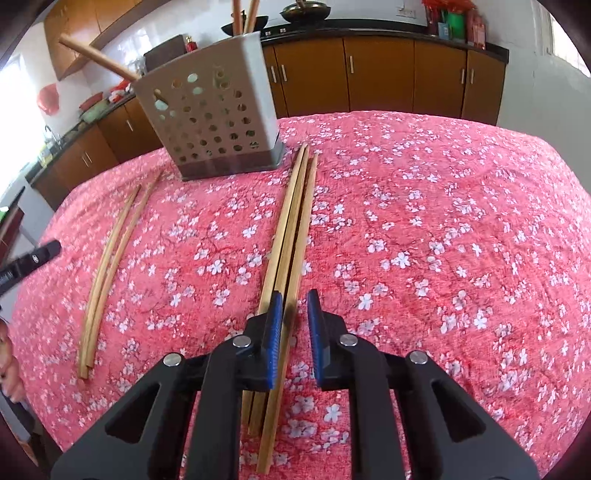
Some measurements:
camera depth of point (172, 317): 14 centimetres
viewer distance to point (443, 208): 17 centimetres
point (208, 194) camera distance: 23 centimetres
measured depth of point (211, 64): 14 centimetres
camera-nearest of point (246, 239) and point (409, 131): point (246, 239)
point (211, 64) to point (208, 194) dist: 13 centimetres
distance from camera to point (147, 124): 126 centimetres
point-to-point distance point (147, 124)–point (172, 317): 174 centimetres
